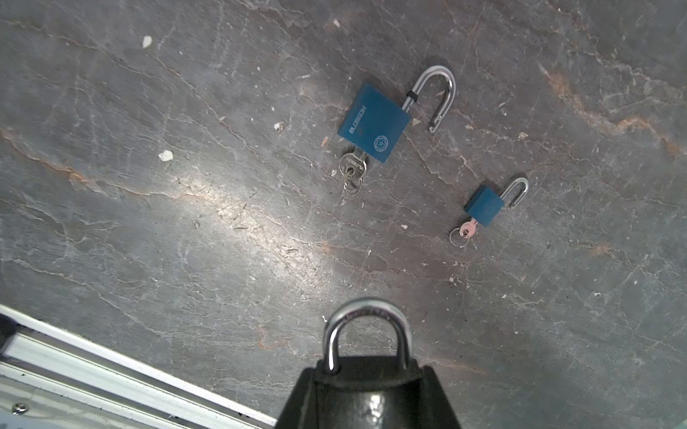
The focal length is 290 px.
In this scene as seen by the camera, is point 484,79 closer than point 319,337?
Yes

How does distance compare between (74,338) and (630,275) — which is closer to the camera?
(74,338)

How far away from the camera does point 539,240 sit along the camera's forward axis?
0.256m

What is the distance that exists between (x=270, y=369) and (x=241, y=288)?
85mm

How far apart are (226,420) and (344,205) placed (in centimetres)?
23.2

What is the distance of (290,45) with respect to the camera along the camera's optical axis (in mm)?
181

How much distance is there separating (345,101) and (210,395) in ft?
0.873

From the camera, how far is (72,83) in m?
0.177

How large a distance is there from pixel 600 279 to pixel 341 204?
0.939ft

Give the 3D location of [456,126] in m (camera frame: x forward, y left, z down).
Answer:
(0.210, -0.084, -0.060)

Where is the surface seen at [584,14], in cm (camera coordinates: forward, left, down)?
(19.3, -16.8, -13.0)

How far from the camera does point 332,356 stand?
9.0 centimetres

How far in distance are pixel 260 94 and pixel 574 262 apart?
0.313 meters

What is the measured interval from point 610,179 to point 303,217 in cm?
27.0

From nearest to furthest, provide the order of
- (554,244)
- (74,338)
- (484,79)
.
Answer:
(484,79), (74,338), (554,244)

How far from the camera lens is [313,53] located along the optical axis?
0.603 ft

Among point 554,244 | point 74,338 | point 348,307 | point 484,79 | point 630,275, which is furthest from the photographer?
point 630,275

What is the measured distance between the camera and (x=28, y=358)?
0.794 feet

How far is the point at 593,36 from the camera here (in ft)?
0.651

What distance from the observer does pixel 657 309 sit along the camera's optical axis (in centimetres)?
31.3

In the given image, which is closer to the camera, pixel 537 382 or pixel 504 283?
pixel 504 283

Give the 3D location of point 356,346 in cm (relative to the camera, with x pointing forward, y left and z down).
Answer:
(27.1, -1.4, 11.7)

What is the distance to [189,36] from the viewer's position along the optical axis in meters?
0.174
